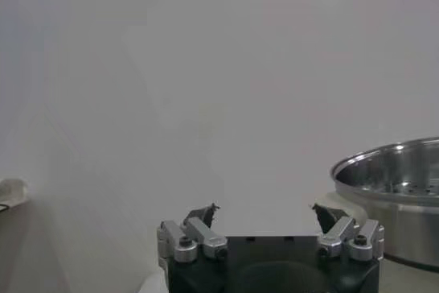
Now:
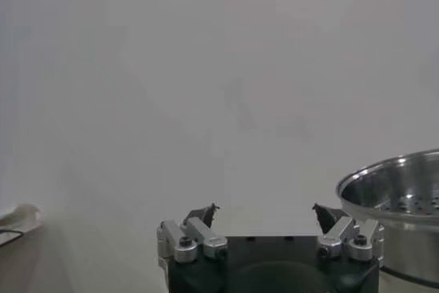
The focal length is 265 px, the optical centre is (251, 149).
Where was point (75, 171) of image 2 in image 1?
[65, 146]
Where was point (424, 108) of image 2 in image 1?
[424, 98]
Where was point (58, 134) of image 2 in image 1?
[48, 107]
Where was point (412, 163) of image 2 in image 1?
[409, 150]
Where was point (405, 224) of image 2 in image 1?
[399, 206]
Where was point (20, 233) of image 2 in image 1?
[5, 207]
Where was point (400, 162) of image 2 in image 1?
[398, 149]
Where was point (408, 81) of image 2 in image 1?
[410, 70]
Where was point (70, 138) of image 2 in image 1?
[60, 112]
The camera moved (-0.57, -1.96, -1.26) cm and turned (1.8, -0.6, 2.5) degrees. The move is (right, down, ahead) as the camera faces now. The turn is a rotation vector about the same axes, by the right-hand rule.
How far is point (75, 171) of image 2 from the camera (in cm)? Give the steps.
In image 1: (65, 146)
Lens distortion: small
With the camera's turn undone = (65, 146) rotated by (-1.8, 0.6, -2.5) degrees = (69, 162)
Parallax in y = 162 - 171 = -9 px, too small to triangulate
Estimated depth ≈ 63.2 cm
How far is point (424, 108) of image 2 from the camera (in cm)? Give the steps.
In image 1: (424, 98)
Lens distortion: small
With the camera's turn undone = (424, 98) rotated by (-1.8, 0.6, -2.5) degrees = (425, 99)
Parallax in y = 99 - 108 = -9 px, too small to triangulate
Estimated depth ≈ 64.3 cm
